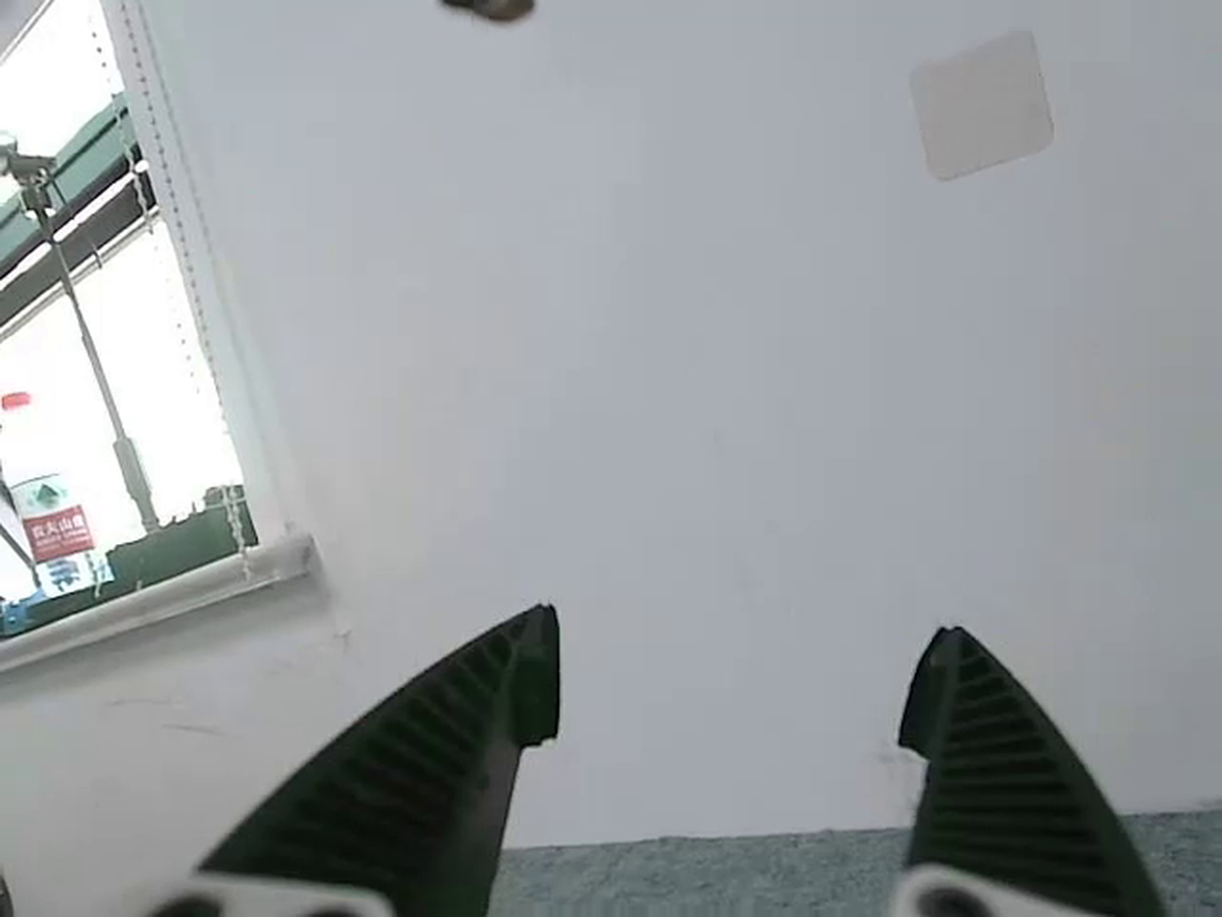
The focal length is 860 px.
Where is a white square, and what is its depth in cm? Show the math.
Location: (982, 100)
Edge pixels: (966, 53), (999, 162)
Apparent span = √((999 − 966)² + (162 − 53)²) = 114 px
Actual span ≈ 5.2 cm
Depth = focal length × actual span ÷ apparent span = 860 × 5.2 ÷ 114 = 39.2 cm
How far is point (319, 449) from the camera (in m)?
0.675
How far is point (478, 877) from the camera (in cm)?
9.1
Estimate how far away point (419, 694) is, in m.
0.100
